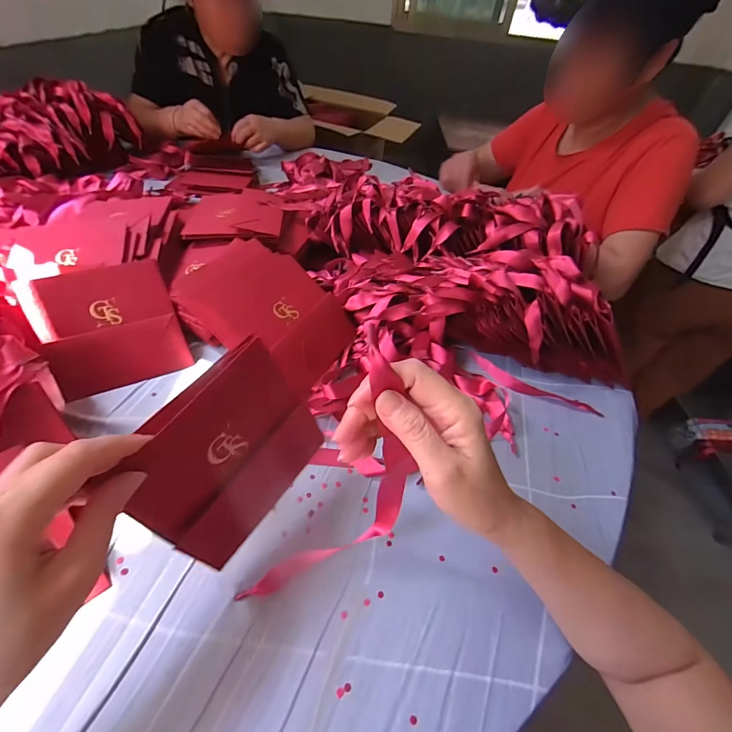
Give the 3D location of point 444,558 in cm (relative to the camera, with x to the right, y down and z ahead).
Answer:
(7.2, 17.8, 32.3)

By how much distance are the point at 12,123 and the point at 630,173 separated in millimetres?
1161

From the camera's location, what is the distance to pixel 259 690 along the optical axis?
25.3 centimetres

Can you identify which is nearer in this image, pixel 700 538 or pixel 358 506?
pixel 358 506

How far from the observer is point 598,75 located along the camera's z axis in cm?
59.6

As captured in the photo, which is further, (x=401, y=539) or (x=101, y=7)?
(x=101, y=7)

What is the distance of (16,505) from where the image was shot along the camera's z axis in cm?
15.3

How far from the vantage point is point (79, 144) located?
0.743 meters

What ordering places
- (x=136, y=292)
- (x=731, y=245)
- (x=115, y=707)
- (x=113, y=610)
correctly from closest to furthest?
(x=115, y=707) < (x=113, y=610) < (x=136, y=292) < (x=731, y=245)

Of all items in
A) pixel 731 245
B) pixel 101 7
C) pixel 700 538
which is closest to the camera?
pixel 731 245

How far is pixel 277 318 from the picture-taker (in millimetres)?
425

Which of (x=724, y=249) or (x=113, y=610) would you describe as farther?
(x=724, y=249)

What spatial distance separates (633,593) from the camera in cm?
25.7

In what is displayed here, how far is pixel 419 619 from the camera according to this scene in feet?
0.956

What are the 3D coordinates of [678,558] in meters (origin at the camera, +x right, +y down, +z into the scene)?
(1.114, 0.687, 1.246)

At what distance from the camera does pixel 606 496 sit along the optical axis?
0.376 meters

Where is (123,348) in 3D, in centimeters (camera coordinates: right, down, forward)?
(-29.0, -2.1, 41.9)

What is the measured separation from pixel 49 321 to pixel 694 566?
1.867m

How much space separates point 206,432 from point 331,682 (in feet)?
0.681

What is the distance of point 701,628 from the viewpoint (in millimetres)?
1230

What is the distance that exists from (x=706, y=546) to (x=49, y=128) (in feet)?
7.165

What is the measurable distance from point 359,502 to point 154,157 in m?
0.995

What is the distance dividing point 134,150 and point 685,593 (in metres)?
2.223
